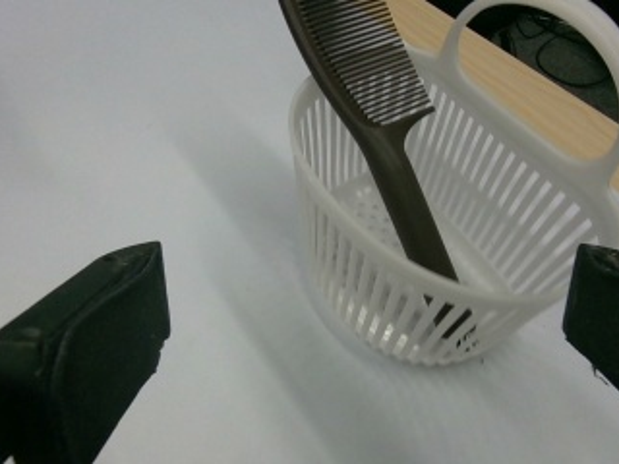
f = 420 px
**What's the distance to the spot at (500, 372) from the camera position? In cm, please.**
about 20.6 cm

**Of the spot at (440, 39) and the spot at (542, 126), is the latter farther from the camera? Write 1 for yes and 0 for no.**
0

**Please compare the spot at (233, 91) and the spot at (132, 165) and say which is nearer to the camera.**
the spot at (132, 165)

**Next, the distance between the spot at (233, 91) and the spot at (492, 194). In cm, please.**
about 21.4 cm

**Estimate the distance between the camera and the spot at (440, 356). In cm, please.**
about 19.2 cm

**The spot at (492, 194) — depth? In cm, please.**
about 20.6 cm

